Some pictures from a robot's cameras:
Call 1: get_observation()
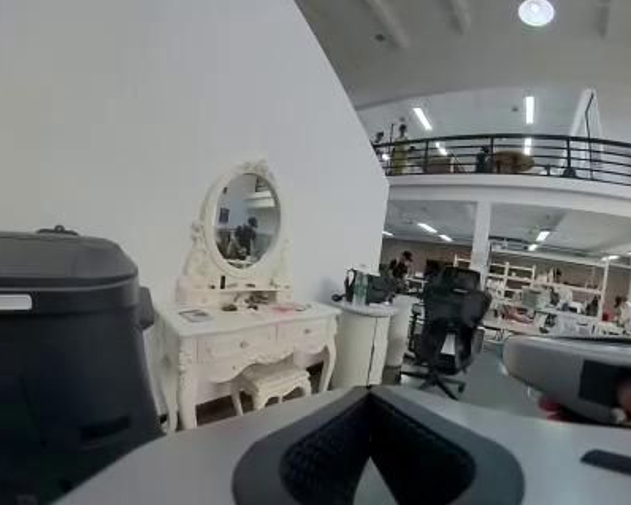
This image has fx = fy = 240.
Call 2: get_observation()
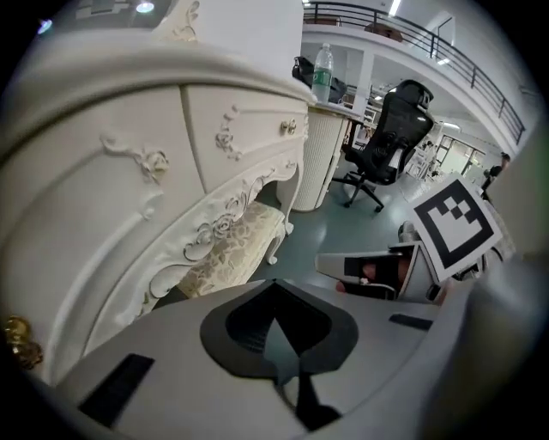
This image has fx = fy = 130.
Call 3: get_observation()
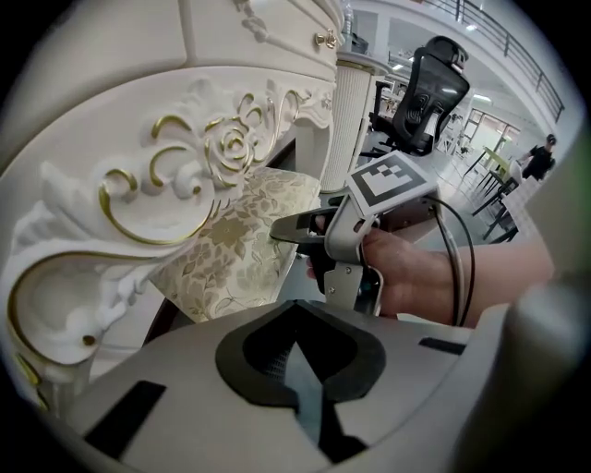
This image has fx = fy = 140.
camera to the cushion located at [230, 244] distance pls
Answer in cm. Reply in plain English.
The image puts the cushion located at [230, 244] at a depth of 19 cm.
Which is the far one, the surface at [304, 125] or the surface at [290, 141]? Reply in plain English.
Of the surface at [304, 125] and the surface at [290, 141], the one farther from the camera is the surface at [290, 141].
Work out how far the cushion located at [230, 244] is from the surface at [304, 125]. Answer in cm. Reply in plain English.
From the cushion located at [230, 244] to the surface at [304, 125] it is 23 cm.
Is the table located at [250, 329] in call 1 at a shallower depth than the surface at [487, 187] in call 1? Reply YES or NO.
YES
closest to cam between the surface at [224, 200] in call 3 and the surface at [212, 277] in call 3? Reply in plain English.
Depth-wise, of the surface at [224, 200] in call 3 and the surface at [212, 277] in call 3, the nearer is the surface at [224, 200] in call 3.
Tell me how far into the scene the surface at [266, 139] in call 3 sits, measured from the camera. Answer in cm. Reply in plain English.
The image puts the surface at [266, 139] in call 3 at a depth of 10 cm.
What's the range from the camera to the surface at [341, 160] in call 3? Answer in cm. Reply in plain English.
The surface at [341, 160] in call 3 lies at roughly 71 cm from the camera.
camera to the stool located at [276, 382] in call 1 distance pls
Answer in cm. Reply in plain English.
The stool located at [276, 382] in call 1 has a depth from the camera of 118 cm.
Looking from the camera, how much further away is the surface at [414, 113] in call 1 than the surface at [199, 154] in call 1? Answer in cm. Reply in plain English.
Behind the surface at [199, 154] in call 1, at a greater camera distance, sits the surface at [414, 113] in call 1, by 421 cm.
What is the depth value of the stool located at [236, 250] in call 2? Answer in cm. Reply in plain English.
The stool located at [236, 250] in call 2 sits 30 cm from the camera.
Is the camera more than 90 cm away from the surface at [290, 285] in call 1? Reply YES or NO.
YES
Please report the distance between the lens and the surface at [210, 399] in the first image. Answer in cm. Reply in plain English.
The image puts the surface at [210, 399] in the first image at a depth of 137 cm.
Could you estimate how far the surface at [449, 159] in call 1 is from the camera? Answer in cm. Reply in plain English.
The surface at [449, 159] in call 1 is at a depth of 414 cm.
